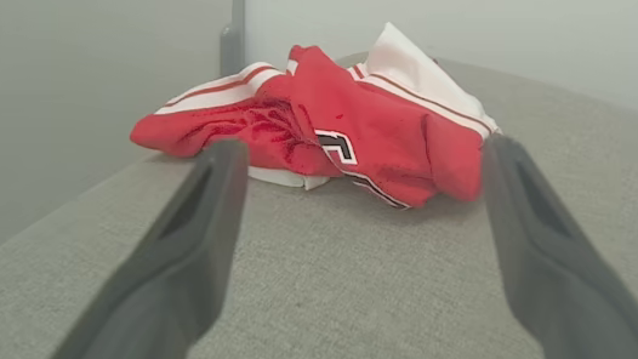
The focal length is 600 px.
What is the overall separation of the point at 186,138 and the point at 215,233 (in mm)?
330

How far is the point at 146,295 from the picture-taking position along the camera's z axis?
7.8 centimetres

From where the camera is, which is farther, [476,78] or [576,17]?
[576,17]

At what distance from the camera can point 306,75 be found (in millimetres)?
359

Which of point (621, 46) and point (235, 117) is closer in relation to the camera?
point (235, 117)

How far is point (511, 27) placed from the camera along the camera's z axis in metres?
0.727

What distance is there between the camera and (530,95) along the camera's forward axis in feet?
1.683

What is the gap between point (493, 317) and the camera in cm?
28.6

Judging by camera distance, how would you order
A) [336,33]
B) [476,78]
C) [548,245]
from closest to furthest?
[548,245]
[476,78]
[336,33]

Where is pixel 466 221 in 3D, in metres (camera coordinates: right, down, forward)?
(0.086, 0.024, 0.345)

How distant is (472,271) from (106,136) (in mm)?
647

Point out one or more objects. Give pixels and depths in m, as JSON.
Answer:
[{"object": "garment", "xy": [341, 127], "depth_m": 0.333}]

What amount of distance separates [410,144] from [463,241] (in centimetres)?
6.3

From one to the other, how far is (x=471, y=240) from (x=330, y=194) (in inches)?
3.55

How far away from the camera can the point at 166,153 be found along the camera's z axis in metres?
0.428

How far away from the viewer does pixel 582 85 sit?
0.703m

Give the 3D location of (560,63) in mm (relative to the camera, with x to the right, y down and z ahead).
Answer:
(304, -146, 710)

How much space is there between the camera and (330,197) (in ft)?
1.201
